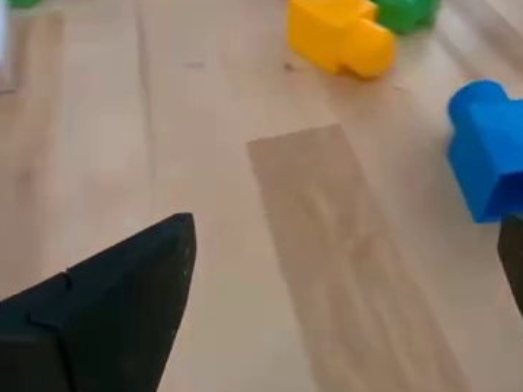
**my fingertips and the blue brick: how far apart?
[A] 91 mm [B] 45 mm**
[A] 91 mm

